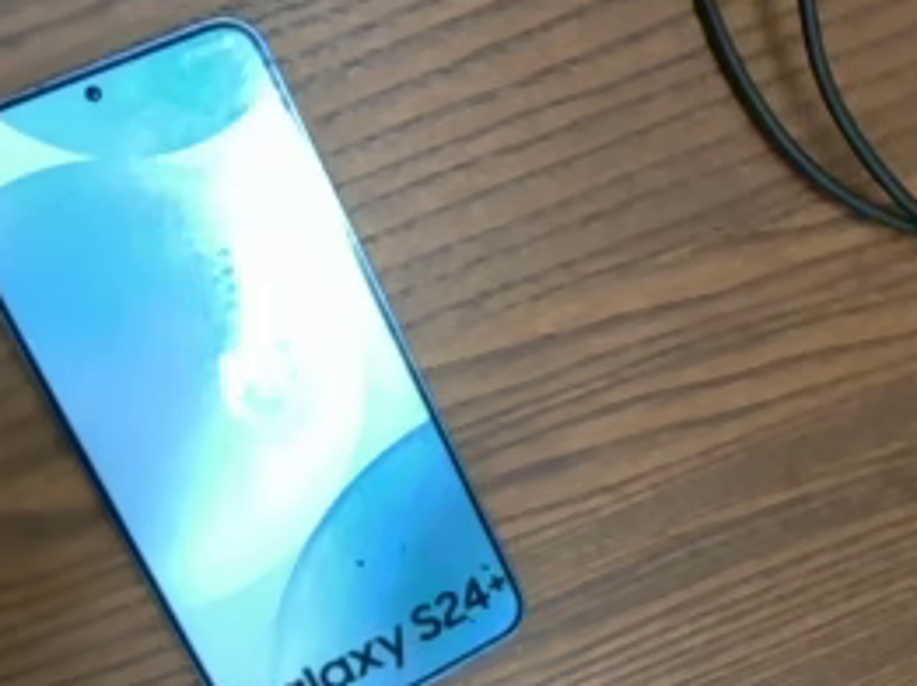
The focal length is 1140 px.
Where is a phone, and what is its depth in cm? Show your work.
Position in the image: (138, 197)
Endpoints: (85, 459), (385, 309)
Apparent size = √((385 − 85)² + (459 − 309)²) = 335 px
True size ≈ 7.3 cm
Distance = focal length × true size ÷ apparent size = 1140 × 7.3 ÷ 335 = 24.8 cm
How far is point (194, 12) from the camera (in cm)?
25.4
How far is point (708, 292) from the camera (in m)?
0.302
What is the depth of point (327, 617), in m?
0.265
